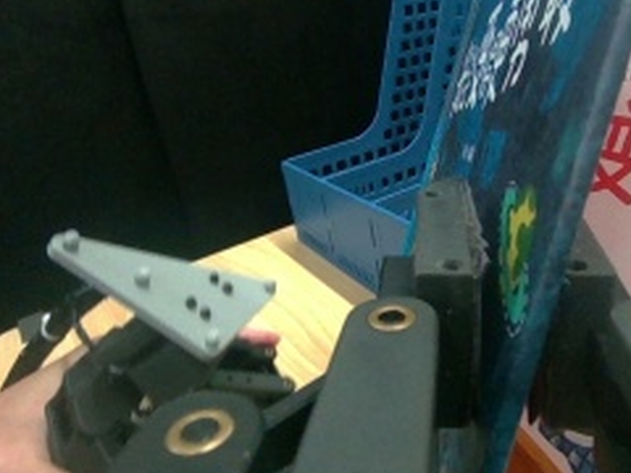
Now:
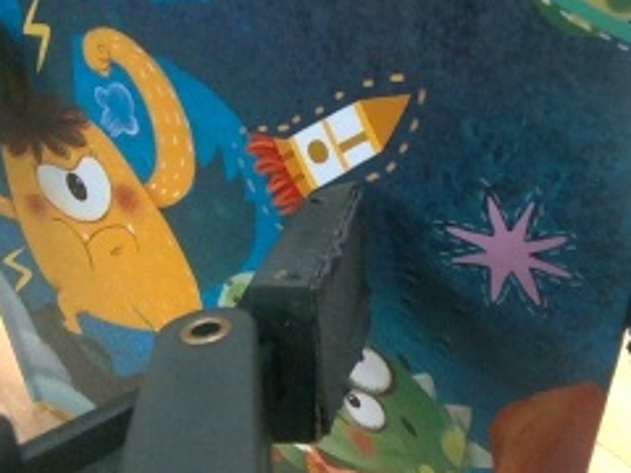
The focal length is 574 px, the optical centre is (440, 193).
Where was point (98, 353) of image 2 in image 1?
out of view
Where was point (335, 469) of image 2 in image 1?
out of view
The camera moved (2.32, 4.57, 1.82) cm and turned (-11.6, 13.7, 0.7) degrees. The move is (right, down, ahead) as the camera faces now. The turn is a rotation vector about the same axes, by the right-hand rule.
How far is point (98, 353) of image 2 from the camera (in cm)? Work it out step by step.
In image 1: out of view, so can't triangulate
Estimated depth ≈ 19.0 cm
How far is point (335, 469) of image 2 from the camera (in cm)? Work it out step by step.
In image 1: out of view, so can't triangulate
Estimated depth ≈ 14.9 cm
